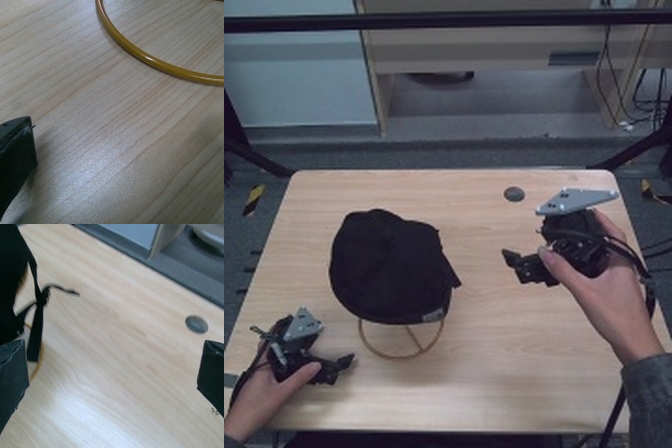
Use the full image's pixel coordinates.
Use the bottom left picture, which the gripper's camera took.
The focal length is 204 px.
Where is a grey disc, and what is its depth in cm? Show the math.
Position in the image: (196, 324)
Edges: (186, 319), (207, 329)
Apparent size = √((207 − 186)² + (329 − 319)²) = 23 px
Actual size ≈ 4.7 cm
Distance from the camera = focal length × actual size / apparent size = 204 × 4.7 / 23 = 41.7 cm
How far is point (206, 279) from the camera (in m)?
1.478
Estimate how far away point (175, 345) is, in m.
0.394
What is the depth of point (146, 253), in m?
1.542
